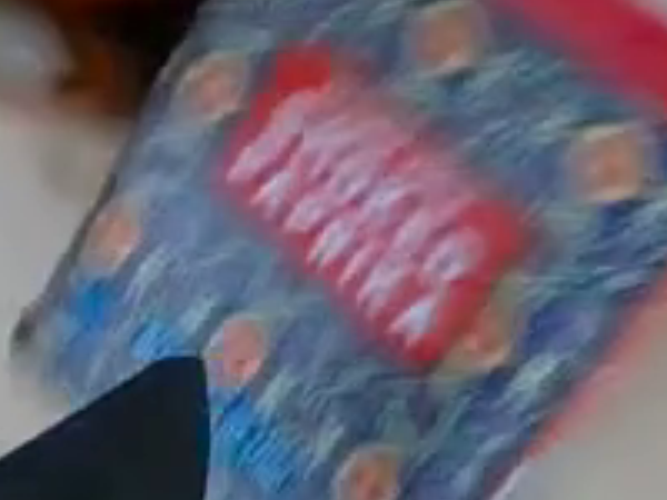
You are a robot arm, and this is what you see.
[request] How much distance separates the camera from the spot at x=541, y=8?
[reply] 4.9 inches
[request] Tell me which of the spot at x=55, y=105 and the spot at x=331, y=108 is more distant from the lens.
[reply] The spot at x=55, y=105
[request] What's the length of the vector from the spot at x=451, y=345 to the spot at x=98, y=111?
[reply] 3.5 inches
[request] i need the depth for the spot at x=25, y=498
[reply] 3.0 inches
